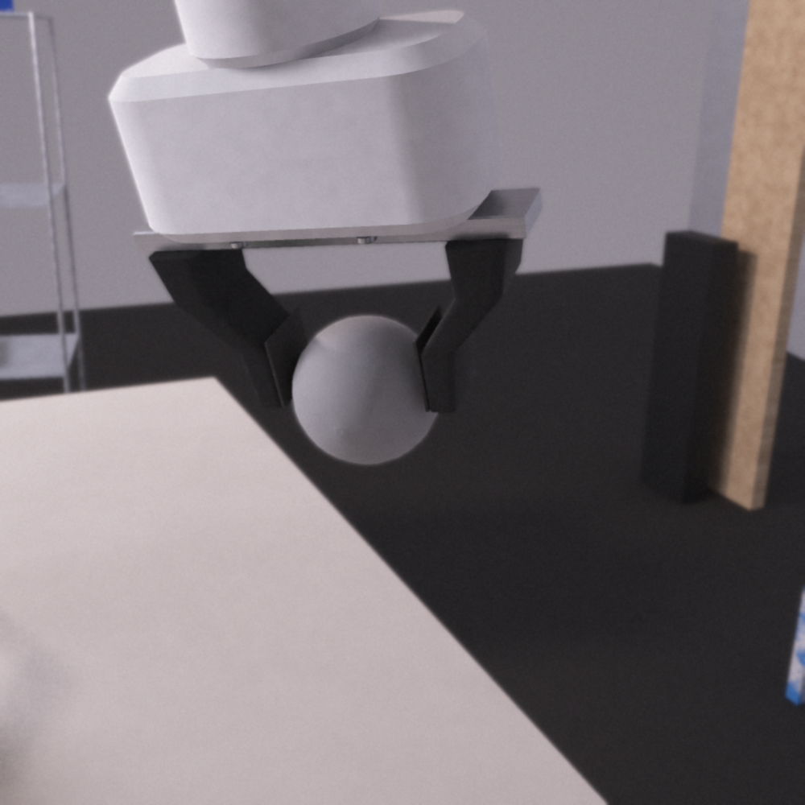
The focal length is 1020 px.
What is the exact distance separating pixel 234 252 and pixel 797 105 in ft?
8.300

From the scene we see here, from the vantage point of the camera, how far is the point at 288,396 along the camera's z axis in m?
0.285

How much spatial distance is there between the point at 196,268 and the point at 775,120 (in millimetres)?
2593

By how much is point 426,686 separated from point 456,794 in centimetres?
7.2

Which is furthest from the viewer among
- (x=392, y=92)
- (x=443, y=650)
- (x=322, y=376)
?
(x=443, y=650)

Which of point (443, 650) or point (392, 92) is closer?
point (392, 92)

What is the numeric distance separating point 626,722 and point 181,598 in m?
1.565

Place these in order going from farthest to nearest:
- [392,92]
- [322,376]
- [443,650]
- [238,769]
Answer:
[443,650] > [238,769] > [322,376] > [392,92]

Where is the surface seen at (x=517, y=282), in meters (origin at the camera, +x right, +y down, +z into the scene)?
(0.625, -0.655, 5.537)

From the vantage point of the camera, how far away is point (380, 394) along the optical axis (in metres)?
0.264

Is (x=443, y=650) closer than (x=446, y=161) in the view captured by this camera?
No

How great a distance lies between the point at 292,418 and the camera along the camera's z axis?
11.308 ft

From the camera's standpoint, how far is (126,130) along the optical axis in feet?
0.785

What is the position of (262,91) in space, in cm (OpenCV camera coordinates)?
(-3.0, -6.8, 22.1)

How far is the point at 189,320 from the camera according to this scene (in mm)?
4629

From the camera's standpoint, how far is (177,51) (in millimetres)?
254

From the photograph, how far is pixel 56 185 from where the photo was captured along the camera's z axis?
1.969 metres

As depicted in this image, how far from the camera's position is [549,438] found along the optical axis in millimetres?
3316

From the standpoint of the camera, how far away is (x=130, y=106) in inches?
9.20

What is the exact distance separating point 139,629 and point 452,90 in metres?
0.371

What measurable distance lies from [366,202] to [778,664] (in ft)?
6.969

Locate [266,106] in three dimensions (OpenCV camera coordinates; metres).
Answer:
(-0.030, -0.065, 0.222)

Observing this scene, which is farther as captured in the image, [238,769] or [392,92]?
[238,769]
